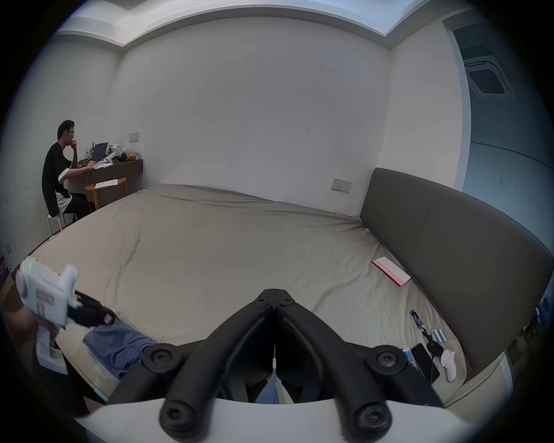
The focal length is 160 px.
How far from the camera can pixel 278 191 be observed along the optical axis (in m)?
1.395

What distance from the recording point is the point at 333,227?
1.109m

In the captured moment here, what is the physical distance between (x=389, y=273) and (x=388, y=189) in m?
0.648

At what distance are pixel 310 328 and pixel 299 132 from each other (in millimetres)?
1377

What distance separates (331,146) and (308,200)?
51.3 cm

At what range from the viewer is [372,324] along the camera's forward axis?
1.349 ft

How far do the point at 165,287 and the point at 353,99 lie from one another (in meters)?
1.726

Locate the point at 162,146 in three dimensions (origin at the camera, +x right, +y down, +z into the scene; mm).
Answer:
(-1132, -736, 1238)

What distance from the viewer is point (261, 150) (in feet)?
4.141

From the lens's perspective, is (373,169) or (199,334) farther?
(373,169)

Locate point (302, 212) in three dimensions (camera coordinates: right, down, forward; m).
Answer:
(0.194, -0.069, 1.253)

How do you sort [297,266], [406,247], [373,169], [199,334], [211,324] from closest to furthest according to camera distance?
[199,334] < [211,324] < [297,266] < [406,247] < [373,169]

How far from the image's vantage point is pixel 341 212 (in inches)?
56.95

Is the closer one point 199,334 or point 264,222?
point 199,334

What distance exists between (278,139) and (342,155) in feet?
1.838

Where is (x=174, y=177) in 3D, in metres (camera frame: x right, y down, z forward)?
(-1.007, -0.435, 1.364)

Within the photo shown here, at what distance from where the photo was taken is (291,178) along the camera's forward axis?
1347 millimetres

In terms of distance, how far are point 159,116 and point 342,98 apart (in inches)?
67.04

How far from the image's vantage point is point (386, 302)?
50.3 cm

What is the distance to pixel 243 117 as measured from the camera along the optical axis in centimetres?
115.4

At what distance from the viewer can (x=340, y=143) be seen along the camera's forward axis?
120.7 cm

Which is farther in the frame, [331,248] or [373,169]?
[373,169]

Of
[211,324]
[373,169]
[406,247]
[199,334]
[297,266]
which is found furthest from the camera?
[373,169]
